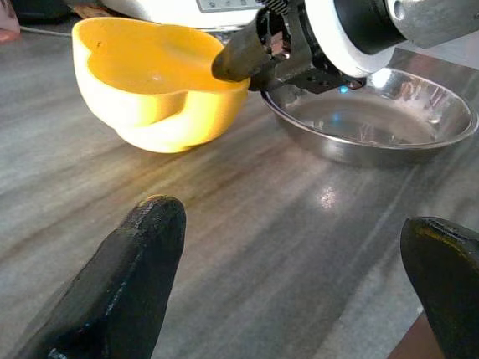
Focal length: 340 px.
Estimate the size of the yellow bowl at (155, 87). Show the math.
Physical span ≈ 9.9 cm
Opposite edges: (76, 76), (244, 100)
Span in pixels = √((244 - 76)² + (100 - 76)²) = 170 px
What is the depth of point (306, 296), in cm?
14.5
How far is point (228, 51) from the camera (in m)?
0.221
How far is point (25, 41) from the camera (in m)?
0.383
